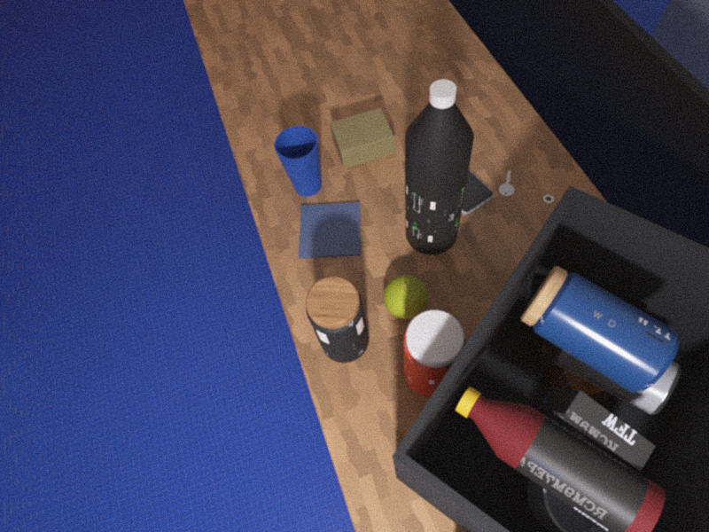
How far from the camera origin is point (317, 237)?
0.85 meters

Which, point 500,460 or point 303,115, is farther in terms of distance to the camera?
point 303,115

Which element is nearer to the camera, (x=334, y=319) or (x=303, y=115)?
(x=334, y=319)

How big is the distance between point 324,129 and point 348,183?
0.471 feet

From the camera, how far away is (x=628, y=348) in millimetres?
490

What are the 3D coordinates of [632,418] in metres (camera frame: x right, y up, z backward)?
(0.377, -0.207, -0.666)

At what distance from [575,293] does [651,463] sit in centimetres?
28.4

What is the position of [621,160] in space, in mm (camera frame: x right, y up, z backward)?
(516, 203, -948)

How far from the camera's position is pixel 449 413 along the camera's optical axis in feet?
2.27

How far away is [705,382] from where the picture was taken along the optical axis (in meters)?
0.60

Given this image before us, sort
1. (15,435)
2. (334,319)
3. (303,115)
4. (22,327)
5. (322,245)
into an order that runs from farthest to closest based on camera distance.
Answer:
(22,327) > (15,435) > (303,115) > (322,245) > (334,319)

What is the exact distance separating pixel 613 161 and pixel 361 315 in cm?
66.1

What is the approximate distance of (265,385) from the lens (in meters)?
1.37

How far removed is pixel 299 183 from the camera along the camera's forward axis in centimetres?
86.1

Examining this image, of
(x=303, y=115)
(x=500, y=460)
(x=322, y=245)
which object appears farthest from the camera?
(x=303, y=115)

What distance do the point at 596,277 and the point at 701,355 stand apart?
0.568 ft

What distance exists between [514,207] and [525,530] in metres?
0.49

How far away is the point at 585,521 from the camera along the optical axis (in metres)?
0.55

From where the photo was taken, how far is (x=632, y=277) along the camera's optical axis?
2.094 ft

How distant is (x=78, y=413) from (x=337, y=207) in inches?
40.82

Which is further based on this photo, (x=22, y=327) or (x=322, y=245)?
(x=22, y=327)

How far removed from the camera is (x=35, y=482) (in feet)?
4.26

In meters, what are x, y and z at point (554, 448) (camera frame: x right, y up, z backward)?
(0.189, -0.172, -0.465)
